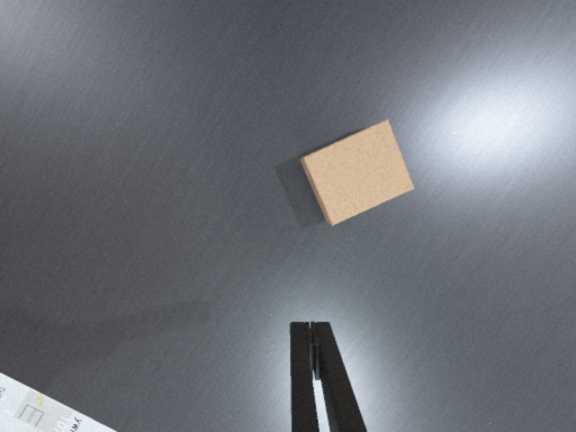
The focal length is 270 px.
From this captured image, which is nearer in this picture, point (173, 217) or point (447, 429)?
point (173, 217)

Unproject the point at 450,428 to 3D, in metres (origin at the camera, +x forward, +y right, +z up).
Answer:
(0.235, 0.141, -0.184)

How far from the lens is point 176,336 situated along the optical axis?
8.41 inches

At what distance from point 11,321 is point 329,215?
25.2 centimetres

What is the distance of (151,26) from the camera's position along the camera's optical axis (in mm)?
186

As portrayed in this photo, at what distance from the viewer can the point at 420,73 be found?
19.8cm

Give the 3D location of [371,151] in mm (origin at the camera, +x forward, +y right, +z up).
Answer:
(181, 56, 43)

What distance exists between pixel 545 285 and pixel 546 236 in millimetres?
41

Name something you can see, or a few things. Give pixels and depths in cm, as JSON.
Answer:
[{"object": "box", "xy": [357, 172], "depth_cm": 18.2}]

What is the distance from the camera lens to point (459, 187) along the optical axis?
210 mm

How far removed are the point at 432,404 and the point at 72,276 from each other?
31.0 cm

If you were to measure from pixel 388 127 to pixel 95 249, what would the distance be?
0.747ft

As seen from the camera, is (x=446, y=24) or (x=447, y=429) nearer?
(x=446, y=24)

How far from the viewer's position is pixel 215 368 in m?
0.218

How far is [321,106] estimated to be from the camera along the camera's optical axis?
19.8 centimetres

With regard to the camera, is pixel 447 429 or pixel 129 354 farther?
pixel 447 429

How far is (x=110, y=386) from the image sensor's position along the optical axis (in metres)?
0.216

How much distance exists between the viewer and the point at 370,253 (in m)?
0.213
